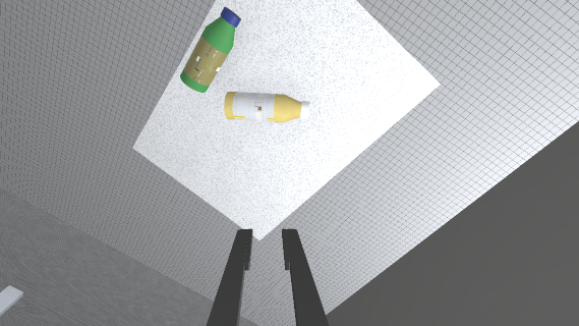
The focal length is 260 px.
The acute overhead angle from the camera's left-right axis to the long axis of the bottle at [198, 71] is 52°.
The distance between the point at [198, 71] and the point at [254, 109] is 4.3 inches.
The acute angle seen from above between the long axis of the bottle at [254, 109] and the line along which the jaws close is 1°.
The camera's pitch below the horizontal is 63°.
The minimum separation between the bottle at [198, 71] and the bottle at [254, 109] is 1.3 inches.
